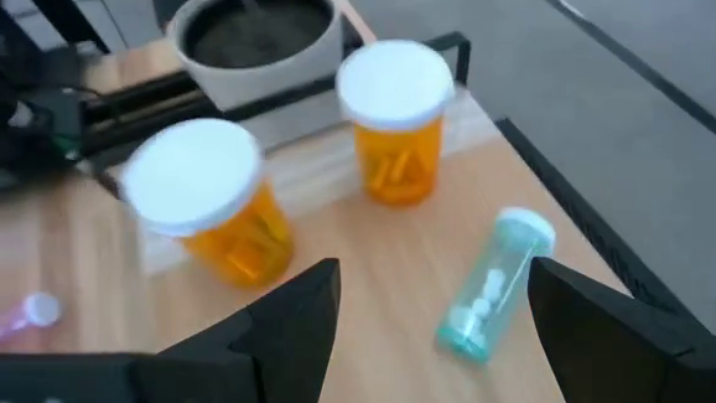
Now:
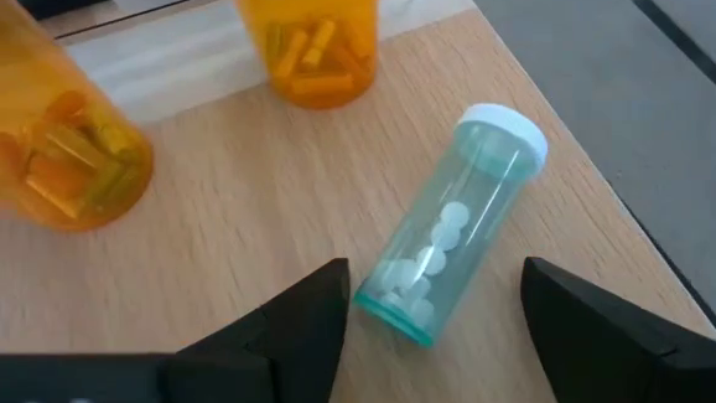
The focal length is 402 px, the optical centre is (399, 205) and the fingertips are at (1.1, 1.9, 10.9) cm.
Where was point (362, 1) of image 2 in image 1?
[428, 139]
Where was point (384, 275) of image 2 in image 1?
[452, 317]
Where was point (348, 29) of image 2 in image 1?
[418, 155]
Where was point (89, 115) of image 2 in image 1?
[263, 215]
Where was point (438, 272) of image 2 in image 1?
[487, 315]
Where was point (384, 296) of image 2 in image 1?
[453, 331]
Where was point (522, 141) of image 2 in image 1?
[538, 231]
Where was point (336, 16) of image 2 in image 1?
[410, 147]
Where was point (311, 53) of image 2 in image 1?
[395, 172]
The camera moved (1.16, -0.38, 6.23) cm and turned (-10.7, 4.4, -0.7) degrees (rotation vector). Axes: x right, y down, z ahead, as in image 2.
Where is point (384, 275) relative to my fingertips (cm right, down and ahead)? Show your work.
In image 1: (452, 317)
Lens distortion: small
With the camera's turn undone = (452, 317) rotated by (10.7, -4.4, 0.7) degrees = (419, 239)
Shift in y = 239 - 275 = -36 px
Pixels from centre = 239 - 205 = 34 px
Depth = (focal length · move down - pixels from centre · move ahead) / shift = (402 · (-0.38) - 34 · 6.23) / (-36) = (-152.76 - 211.82) / (-36) = -364.58 / (-36) = 10.1 cm
Right of the camera = (x - centre x) · depth / focal length = (384 - 399) · 10.1 / 402 = -0.4 cm
Down from the camera = (y - centre y) · depth / focal length = (275 - 205) · 10.1 / 402 = 1.8 cm
From the fingertips = (right, down, depth) - fingertips = (-0.4, 1.8, 10.1) - (1.1, 1.9, 10.9) = (-1.5, -0.1, -0.8) cm
Would closing now pinch that exact spot? yes
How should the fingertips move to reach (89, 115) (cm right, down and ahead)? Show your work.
In image 1: (263, 215)
Lens distortion: small
With the camera's turn undone = (263, 215) rotated by (10.7, -4.4, 0.7) degrees = (226, 137)
Shift in x = 226 - 89 = 137 px
Pixels from centre = 226 - 399 = -173 px
Depth = (focal length · move right - pixels from centre · move ahead) / shift = (402 · 1.16 - (-173) · 6.23) / 137 = (466.32 - (-1077.79)) / 137 = 1544.11 / 137 = 11.3 cm
Right of the camera ≈ -8.9 cm
Down from the camera ≈ -2.5 cm
From the fingertips = (right, down, depth) - fingertips = (-8.9, -2.5, 11.3) - (1.1, 1.9, 10.9) = (-10.0, -4.4, 0.4) cm
Would closing now pinch that exact spot? no
